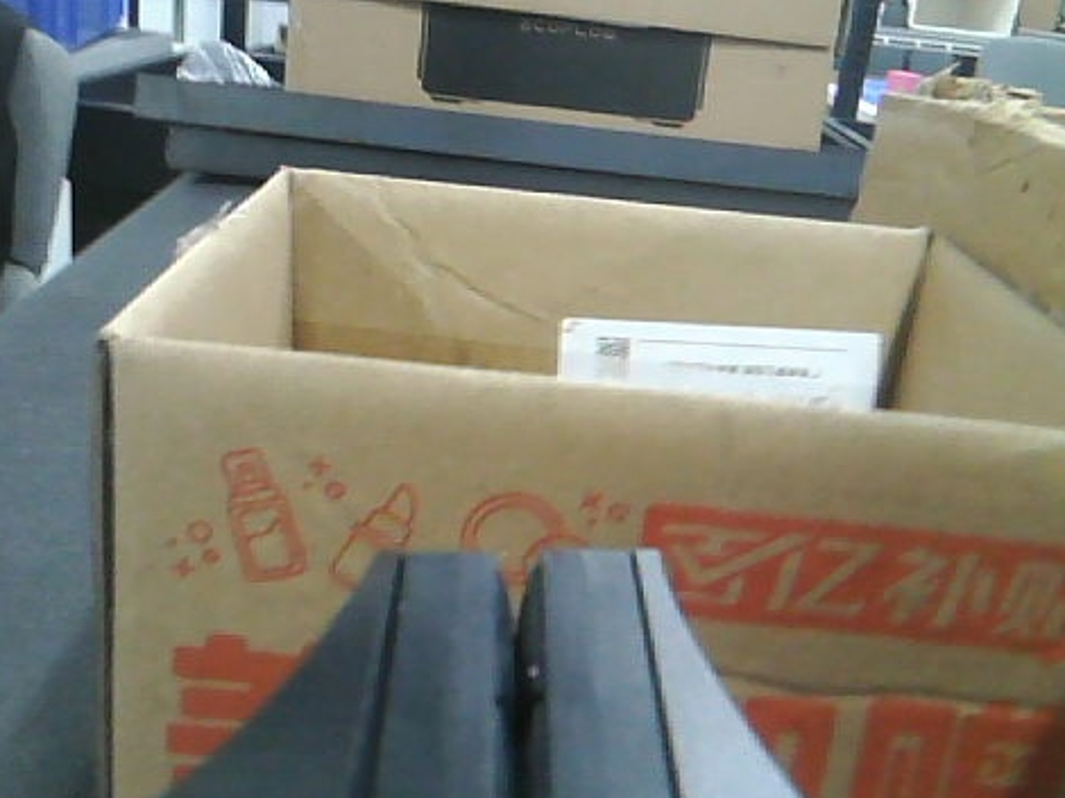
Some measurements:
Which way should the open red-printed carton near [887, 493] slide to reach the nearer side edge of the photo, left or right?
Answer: Right
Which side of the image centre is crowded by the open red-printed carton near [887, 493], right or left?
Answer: Right
